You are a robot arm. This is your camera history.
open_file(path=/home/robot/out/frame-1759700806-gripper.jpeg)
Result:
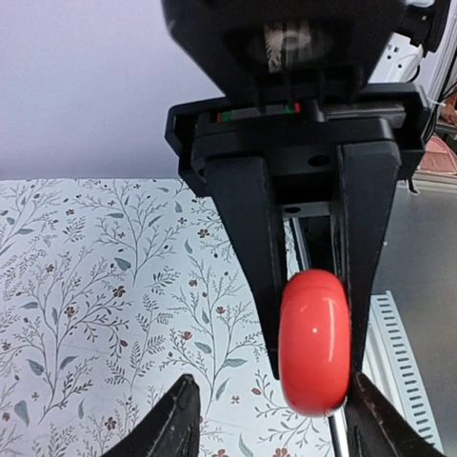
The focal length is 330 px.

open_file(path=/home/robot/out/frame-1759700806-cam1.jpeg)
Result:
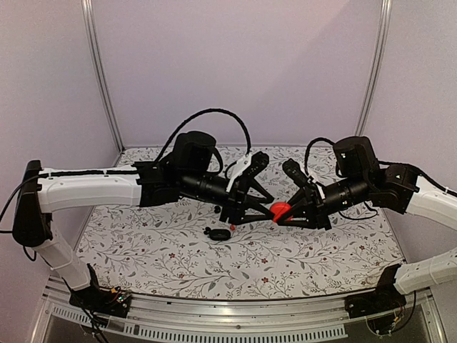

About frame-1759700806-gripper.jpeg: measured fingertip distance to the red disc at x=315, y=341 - 2.6 cm
